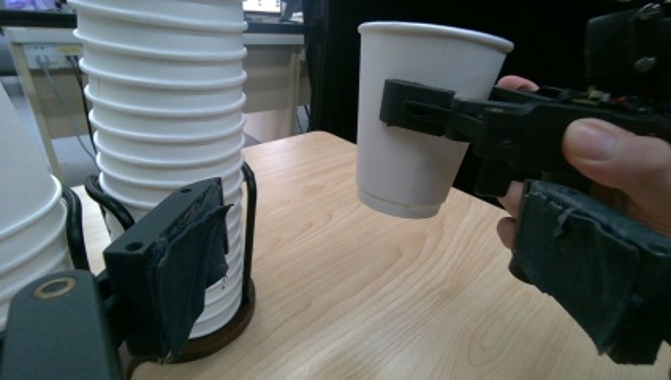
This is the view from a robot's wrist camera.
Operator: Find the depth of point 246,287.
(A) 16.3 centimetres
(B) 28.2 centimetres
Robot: (B)
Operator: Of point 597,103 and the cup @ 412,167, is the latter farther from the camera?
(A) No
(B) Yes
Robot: (B)
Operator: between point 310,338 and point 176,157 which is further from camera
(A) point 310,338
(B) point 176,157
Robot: (A)
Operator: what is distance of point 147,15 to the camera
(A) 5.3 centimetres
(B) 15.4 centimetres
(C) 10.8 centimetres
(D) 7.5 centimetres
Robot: (B)
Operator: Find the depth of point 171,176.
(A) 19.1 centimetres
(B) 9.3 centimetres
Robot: (A)
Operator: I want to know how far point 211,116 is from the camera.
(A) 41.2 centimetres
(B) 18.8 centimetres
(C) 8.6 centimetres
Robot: (B)
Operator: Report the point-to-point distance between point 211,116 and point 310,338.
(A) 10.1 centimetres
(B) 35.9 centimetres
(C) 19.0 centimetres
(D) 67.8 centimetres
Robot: (C)
